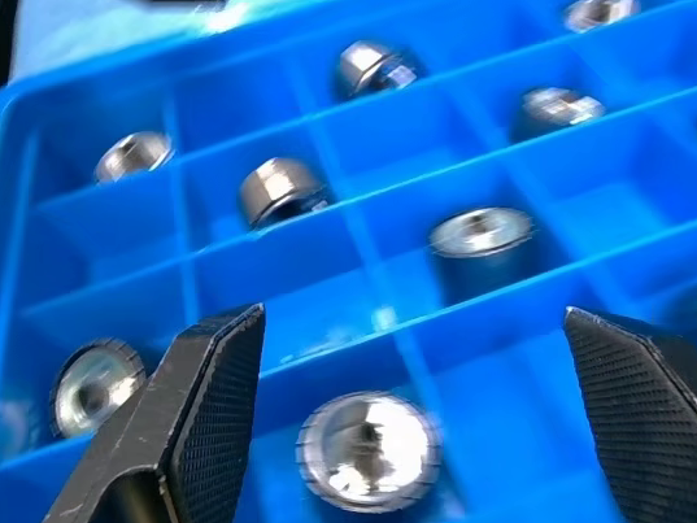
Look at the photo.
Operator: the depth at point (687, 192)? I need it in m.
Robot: 0.164
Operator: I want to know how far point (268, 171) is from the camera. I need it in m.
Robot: 0.177
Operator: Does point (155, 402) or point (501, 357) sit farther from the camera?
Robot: point (501, 357)
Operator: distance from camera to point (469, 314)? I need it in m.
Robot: 0.140
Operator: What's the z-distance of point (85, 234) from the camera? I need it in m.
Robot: 0.186
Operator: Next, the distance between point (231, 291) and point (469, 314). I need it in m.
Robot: 0.077
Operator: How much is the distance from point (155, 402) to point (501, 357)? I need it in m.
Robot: 0.112
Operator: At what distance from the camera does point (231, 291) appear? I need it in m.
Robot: 0.168
